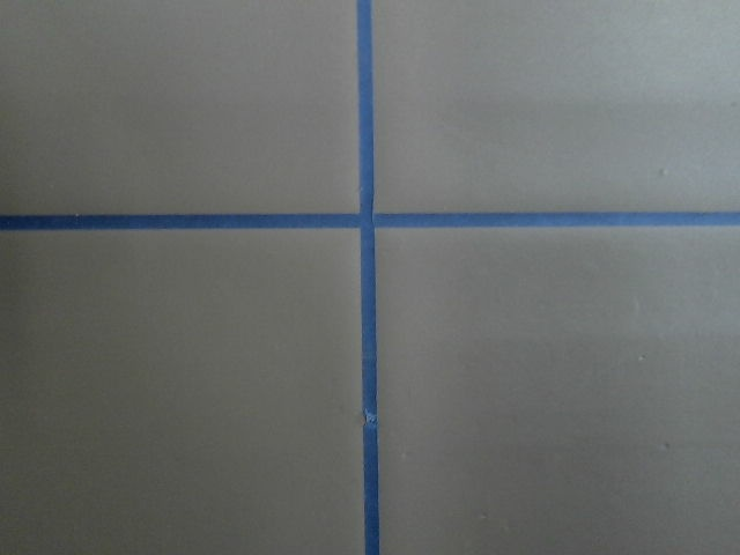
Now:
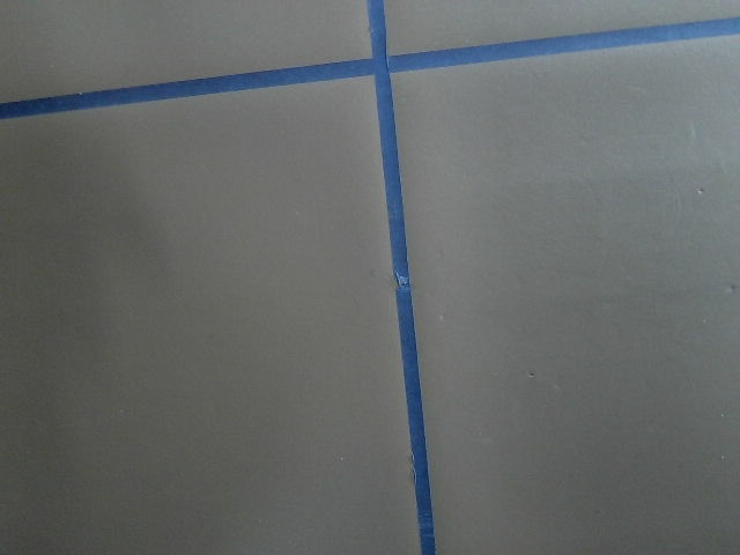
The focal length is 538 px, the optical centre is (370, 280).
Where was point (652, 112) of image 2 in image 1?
[603, 285]
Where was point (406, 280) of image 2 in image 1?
[374, 417]
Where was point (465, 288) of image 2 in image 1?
[428, 430]
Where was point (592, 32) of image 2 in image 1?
[555, 212]
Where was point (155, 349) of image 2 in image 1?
[120, 468]
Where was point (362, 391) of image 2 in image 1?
[322, 523]
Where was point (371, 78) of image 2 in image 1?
[357, 230]
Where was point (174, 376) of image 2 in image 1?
[135, 496]
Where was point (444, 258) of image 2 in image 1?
[411, 400]
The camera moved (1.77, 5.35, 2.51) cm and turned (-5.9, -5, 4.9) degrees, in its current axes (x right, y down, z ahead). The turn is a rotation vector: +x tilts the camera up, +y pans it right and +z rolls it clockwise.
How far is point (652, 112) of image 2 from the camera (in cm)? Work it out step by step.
Match in image 1: (603, 285)
Lens distortion: small
Without the rotation = (603, 285) rotated by (5.9, 5, -4.9) degrees = (660, 205)
Shift in y = 205 - 112 = 93 px
Pixels from centre = 205 - 280 = -75 px
Depth = (focal length * move down - pixels from centre * move ahead) / shift = (538 * 5.35 - (-75) * 2.51) / 93 = (2878.3 - (-188.25)) / 93 = 3066.55 / 93 = 33.0 cm
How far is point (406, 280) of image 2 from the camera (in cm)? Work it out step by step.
Match in image 1: (374, 417)
Lens distortion: small
Without the rotation = (374, 417) rotated by (5.9, 5, -4.9) degrees = (430, 357)
Shift in y = 357 - 280 = 77 px
Pixels from centre = 357 - 280 = 77 px
Depth = (focal length * move down - pixels from centre * move ahead) / shift = (538 * 5.35 - 77 * 2.51) / 77 = (2878.3 - 193.27) / 77 = 2685.03 / 77 = 34.9 cm
